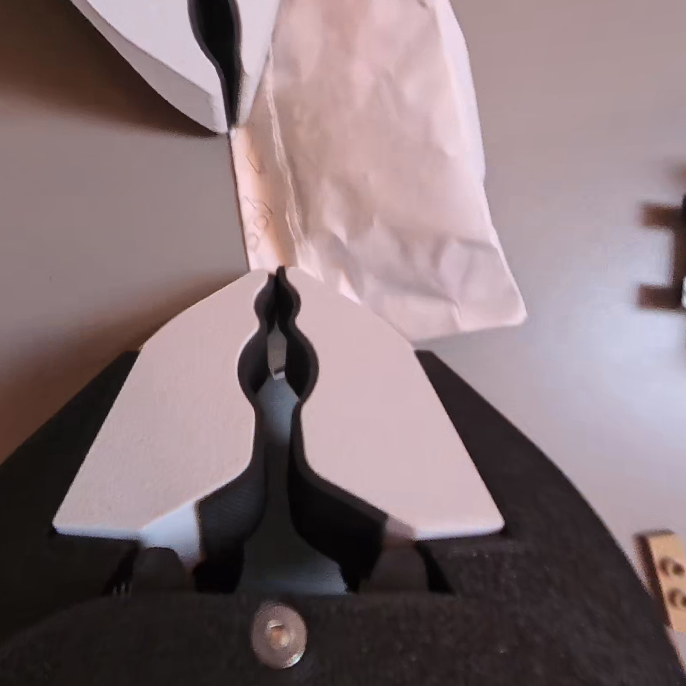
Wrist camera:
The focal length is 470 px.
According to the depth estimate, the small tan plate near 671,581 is 0.14 m from the camera.
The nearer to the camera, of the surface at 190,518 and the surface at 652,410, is the surface at 190,518.
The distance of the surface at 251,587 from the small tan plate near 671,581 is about 0.11 m.
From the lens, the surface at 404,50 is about 0.12 m away.
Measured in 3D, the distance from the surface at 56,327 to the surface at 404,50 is 0.13 m.
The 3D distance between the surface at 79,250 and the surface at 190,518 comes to 0.11 m.
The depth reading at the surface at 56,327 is 0.14 m.
